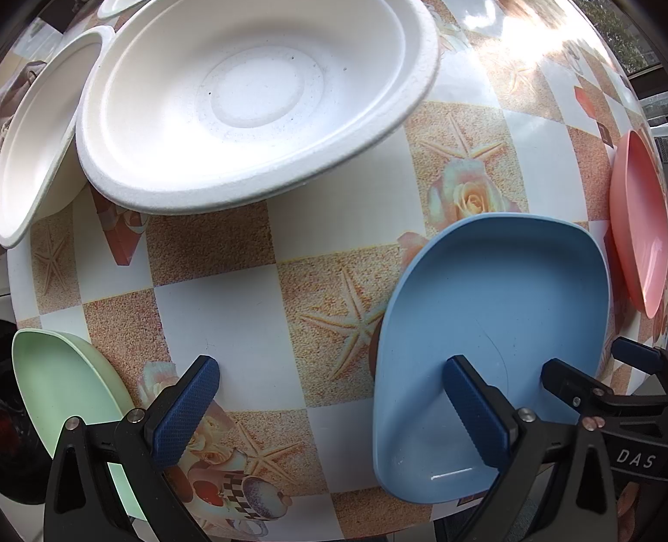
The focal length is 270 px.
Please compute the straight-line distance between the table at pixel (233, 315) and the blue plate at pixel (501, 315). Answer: 125 mm
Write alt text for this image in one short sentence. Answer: Robot grippers above colourful dishes on a seaside-themed tablecloth.
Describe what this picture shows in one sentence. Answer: Black gripper fingers with dark blue pads reach over a table with a checked, starfish-patterned cloth that holds white bowls and blue, green and pink dishes.
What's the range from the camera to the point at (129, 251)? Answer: 107 mm
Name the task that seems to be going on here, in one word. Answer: Grasping
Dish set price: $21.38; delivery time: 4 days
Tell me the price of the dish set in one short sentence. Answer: The dish set costs $21.38.
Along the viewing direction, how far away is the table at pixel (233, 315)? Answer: 109 mm
